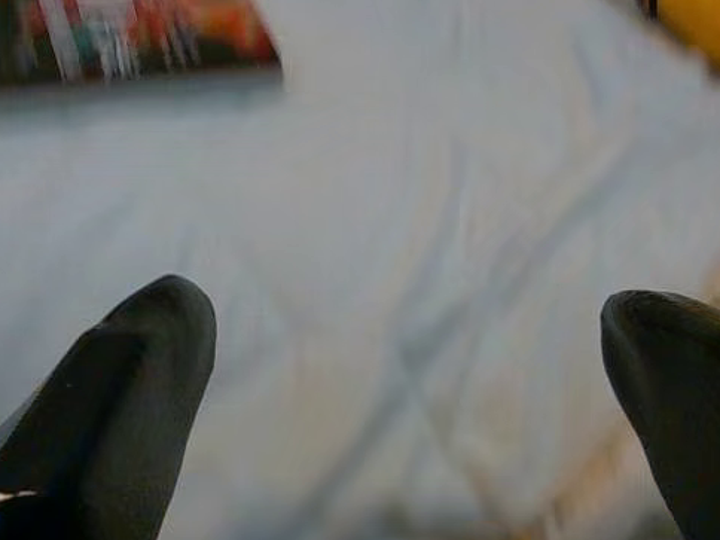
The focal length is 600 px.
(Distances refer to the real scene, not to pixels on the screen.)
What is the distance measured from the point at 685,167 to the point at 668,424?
0.24m

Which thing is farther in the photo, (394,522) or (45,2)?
(45,2)

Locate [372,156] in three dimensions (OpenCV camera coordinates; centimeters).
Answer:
(0.5, -4.8, 25.8)

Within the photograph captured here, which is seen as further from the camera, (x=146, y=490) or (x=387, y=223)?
(x=387, y=223)

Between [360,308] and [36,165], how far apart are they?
13.1cm

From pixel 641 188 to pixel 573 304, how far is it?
0.08 metres

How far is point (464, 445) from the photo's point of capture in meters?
0.22

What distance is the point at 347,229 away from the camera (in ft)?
0.77

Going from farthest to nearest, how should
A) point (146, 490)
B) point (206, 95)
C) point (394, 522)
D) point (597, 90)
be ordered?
1. point (597, 90)
2. point (206, 95)
3. point (394, 522)
4. point (146, 490)

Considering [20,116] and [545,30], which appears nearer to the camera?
[20,116]

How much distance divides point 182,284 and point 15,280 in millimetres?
135

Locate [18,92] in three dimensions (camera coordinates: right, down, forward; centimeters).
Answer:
(-13.4, -7.0, 23.7)

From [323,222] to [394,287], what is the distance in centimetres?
3.8

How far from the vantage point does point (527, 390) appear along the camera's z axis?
225 millimetres

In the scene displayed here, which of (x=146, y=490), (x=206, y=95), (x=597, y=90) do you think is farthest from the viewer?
(x=597, y=90)

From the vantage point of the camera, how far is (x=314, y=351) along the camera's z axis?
0.22 meters

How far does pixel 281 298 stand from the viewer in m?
0.22

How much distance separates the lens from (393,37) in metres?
0.31

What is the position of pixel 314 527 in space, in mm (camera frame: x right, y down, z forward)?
(-16, 88, 209)

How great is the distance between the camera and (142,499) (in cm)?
7.2

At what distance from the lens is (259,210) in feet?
0.77

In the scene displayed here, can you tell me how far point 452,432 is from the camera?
21.9 centimetres

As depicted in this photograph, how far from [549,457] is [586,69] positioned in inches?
8.37
